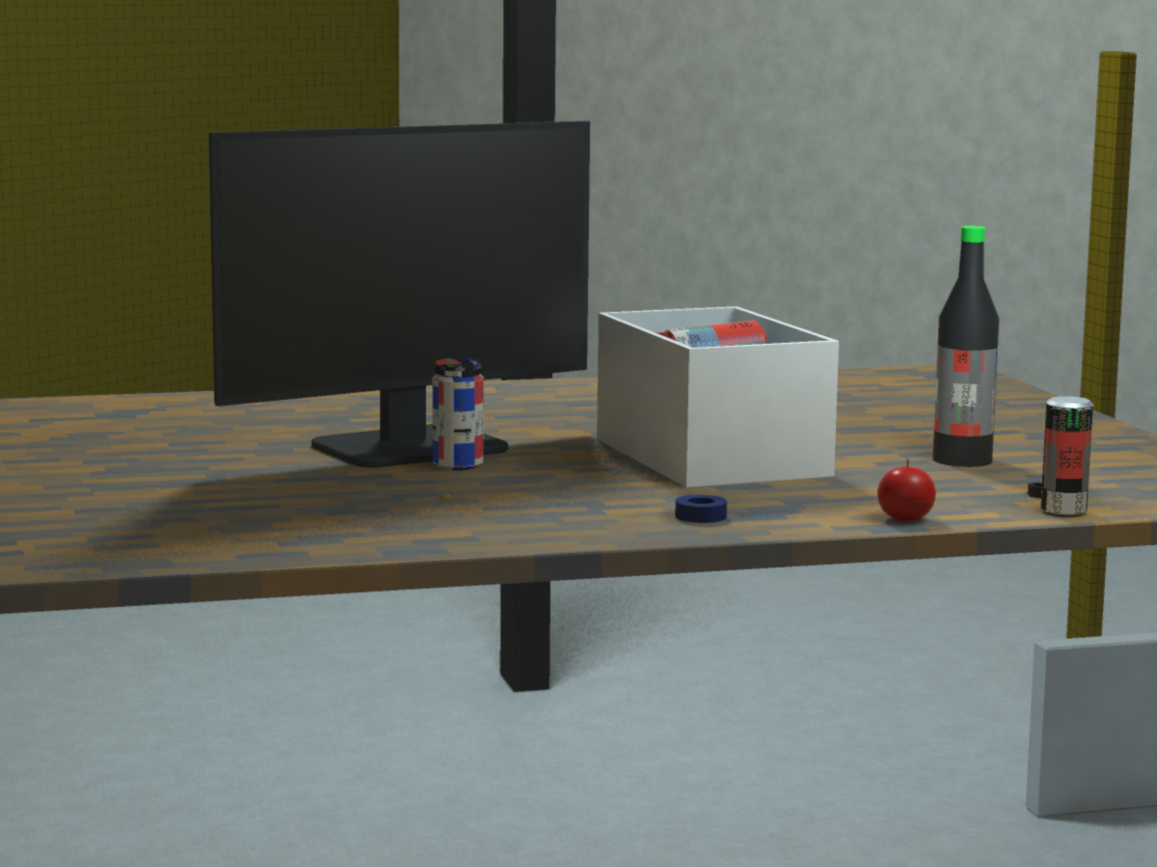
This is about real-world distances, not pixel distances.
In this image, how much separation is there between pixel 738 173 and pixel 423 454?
4096 millimetres

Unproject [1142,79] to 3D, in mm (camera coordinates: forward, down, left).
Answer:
(6065, -940, -1495)

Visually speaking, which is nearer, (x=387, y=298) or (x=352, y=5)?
(x=387, y=298)

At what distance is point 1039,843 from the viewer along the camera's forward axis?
3895 millimetres

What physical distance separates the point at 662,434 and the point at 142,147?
13.717 ft

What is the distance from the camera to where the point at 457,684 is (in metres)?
4.71

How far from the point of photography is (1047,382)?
6.36 meters

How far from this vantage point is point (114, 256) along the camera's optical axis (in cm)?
665.4

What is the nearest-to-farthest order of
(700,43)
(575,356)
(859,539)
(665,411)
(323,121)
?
(859,539) → (665,411) → (575,356) → (700,43) → (323,121)

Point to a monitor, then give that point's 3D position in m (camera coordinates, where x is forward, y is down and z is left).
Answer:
(396, 266), at (2.913, -0.213, 0.232)

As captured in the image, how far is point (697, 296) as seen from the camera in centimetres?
700.8

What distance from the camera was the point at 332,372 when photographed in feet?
9.48

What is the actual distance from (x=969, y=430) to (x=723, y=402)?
1.130ft

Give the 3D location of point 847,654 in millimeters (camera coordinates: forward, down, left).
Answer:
(4950, 479, -581)

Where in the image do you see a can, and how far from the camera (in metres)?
[1066, 457], 2.625 metres

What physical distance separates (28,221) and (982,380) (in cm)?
408.4

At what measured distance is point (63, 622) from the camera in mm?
5117

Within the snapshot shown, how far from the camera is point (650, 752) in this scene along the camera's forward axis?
4319mm

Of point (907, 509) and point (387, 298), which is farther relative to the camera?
point (387, 298)
